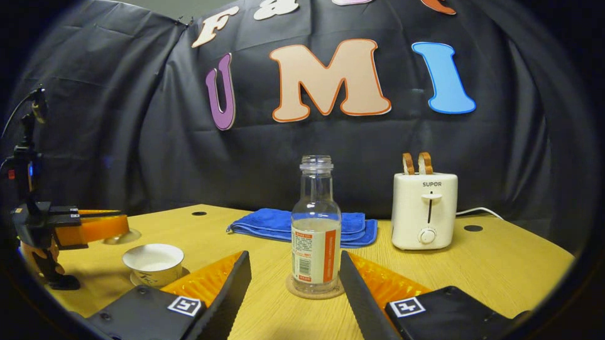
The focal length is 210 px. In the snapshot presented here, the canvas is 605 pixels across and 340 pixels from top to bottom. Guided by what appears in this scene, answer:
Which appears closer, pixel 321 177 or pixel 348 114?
pixel 321 177

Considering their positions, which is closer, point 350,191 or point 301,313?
point 301,313

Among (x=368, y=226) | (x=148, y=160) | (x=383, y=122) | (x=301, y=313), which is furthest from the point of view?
(x=148, y=160)

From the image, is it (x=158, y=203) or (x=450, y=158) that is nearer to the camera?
(x=450, y=158)

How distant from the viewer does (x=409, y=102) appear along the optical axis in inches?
17.45

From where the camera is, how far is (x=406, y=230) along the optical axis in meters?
0.292

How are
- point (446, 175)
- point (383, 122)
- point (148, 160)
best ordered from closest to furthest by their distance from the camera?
point (446, 175)
point (383, 122)
point (148, 160)

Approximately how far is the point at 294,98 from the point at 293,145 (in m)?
0.158

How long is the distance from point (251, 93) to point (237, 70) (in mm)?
144

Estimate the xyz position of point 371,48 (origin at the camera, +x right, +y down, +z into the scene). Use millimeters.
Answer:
(201, -398, 456)

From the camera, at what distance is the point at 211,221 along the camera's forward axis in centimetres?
49.4

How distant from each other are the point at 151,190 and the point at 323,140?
26.86 inches

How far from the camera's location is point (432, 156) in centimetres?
43.8

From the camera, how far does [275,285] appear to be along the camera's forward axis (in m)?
0.214

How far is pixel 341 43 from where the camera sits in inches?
19.07

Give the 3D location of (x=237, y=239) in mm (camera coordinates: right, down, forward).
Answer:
(-134, 164, 381)

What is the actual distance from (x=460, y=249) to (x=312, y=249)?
0.902ft

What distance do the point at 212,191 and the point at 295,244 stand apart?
0.594m

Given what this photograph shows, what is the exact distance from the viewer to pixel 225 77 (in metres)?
0.631

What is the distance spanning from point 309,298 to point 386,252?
0.175 metres

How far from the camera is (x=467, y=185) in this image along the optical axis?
1.330 ft

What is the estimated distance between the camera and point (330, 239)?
190mm

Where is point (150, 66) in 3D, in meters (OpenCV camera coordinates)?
(-0.682, -0.528, 0.586)
